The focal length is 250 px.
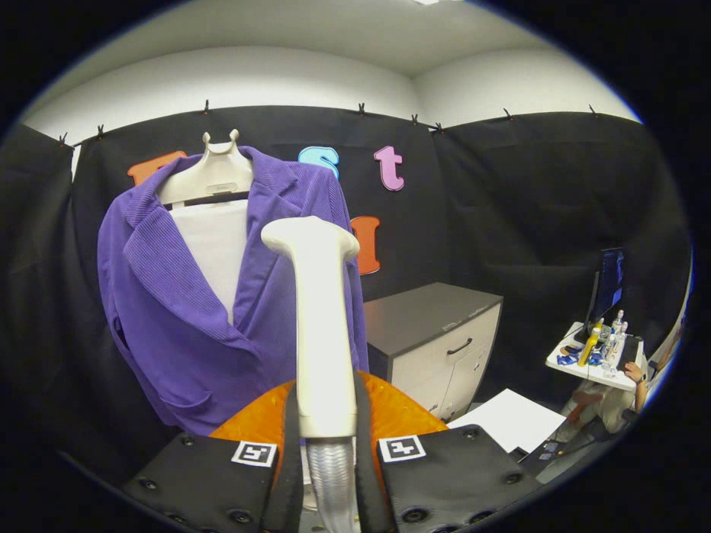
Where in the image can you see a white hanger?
(208, 174)

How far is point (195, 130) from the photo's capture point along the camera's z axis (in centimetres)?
78.9

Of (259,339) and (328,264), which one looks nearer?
(328,264)

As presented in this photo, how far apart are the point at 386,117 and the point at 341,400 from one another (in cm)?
164.2

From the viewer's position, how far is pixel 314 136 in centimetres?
106.6

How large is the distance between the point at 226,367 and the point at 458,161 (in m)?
1.706

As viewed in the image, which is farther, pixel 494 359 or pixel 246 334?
pixel 494 359

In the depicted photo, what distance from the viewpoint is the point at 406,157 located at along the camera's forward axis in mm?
1346

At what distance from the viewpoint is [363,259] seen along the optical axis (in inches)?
49.70

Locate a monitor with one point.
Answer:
(609,286)

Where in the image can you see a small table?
(594,370)

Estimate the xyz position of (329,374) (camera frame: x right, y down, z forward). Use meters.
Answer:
(-0.011, 0.059, 0.108)

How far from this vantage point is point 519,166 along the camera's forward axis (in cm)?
111.0

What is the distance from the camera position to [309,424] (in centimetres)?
8.8

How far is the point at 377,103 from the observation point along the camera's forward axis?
1549 mm

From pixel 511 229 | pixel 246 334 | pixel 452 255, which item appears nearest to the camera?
pixel 246 334

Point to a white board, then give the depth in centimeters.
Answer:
[213, 248], 33.2 centimeters

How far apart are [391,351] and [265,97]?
5.093 ft

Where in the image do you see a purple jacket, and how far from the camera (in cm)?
(170, 313), 28.2 cm

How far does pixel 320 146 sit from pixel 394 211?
55.8 centimetres

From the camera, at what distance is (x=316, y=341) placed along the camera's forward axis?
11.9 centimetres

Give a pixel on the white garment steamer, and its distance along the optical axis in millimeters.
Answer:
(320, 320), 127 millimeters

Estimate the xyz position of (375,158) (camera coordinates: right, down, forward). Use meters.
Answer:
(0.123, -0.676, 1.243)
